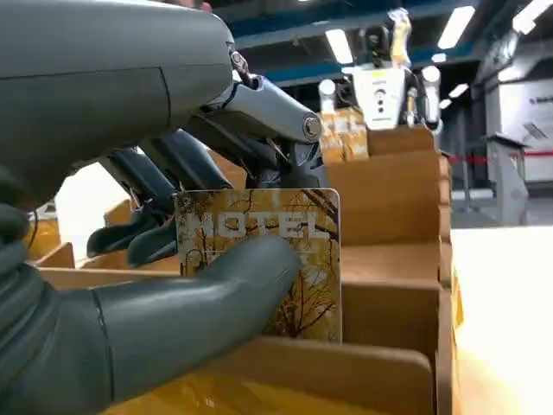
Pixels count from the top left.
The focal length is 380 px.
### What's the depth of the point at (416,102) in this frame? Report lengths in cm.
Around 209.2 centimeters.

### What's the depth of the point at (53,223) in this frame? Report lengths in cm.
Around 62.6 centimeters.

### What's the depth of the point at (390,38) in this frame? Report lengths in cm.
Around 208.6 centimeters.

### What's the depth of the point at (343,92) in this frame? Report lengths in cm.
Around 212.2 centimeters.

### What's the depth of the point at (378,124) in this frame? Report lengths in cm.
Around 199.9 centimeters.

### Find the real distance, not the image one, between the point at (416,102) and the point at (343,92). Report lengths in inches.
Around 16.2 inches.

